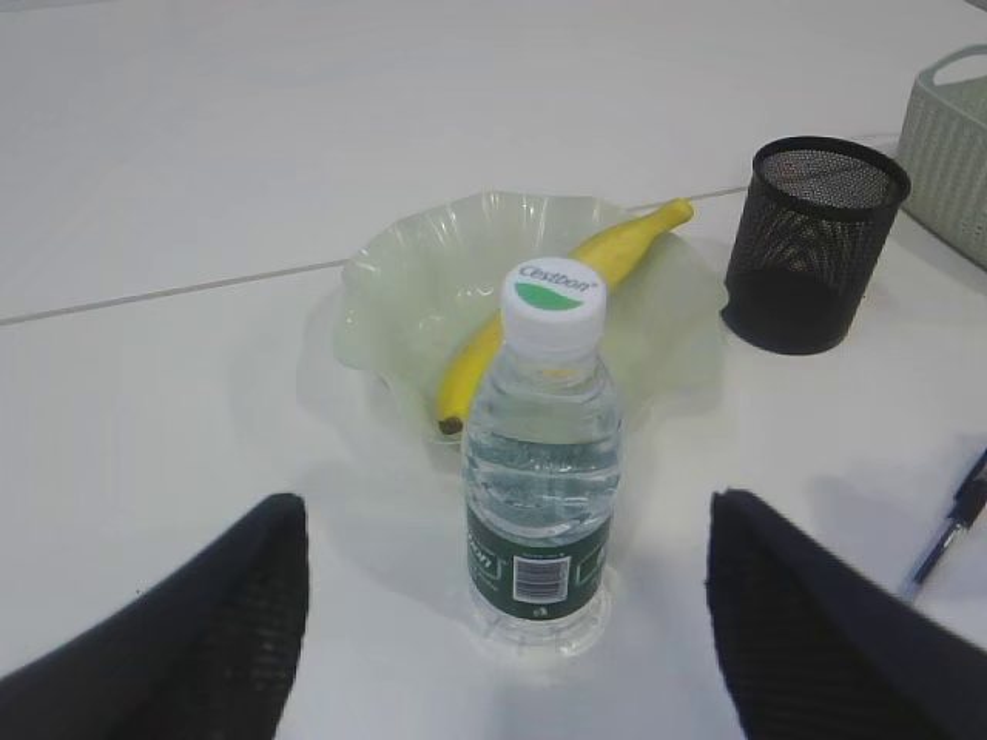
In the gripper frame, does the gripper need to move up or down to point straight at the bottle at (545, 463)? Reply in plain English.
To aim directly at the bottle at (545, 463), the end effector must shift, in its own frame, down.
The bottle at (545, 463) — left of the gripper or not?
No
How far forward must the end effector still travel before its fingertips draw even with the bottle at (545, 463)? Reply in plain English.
The remaining forward travel before the fingers are even with the bottle at (545, 463) is 12.0 cm.
